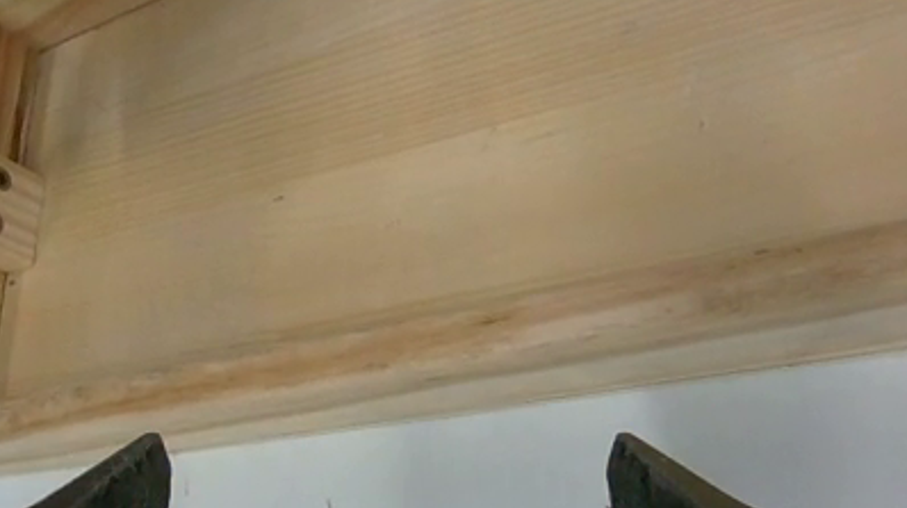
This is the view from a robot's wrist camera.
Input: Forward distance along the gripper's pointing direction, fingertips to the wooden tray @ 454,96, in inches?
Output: 7.6 in
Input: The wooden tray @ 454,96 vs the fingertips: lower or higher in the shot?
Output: Higher
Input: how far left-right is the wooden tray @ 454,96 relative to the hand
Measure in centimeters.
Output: Right 2.4 cm
